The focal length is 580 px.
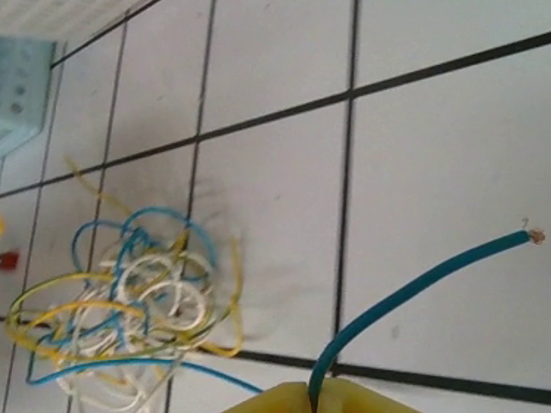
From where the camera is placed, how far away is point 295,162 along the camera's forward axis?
0.772ft

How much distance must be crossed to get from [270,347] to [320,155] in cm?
7.7

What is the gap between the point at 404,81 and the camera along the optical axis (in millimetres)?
201

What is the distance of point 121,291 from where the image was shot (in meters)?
0.277

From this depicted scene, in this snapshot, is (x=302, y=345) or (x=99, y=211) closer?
(x=302, y=345)

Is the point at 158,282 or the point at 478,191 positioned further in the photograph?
the point at 158,282

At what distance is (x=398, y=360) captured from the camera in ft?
0.598

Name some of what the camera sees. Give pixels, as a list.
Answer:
- blue wire (417, 291)
- cables (131, 306)

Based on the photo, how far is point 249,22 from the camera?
0.278 metres

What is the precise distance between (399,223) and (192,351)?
11.4cm

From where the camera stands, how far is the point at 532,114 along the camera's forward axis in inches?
6.46

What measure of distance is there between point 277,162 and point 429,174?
76 mm

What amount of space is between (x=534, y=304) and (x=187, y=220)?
17.1 cm

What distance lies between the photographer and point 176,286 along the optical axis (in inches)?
10.17

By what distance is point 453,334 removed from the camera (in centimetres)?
17.0

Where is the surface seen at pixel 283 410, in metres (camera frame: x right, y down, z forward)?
(0.001, 0.028, 0.080)

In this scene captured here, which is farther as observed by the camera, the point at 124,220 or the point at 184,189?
the point at 124,220

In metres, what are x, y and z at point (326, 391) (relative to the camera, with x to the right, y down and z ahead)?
(0.008, 0.027, 0.085)
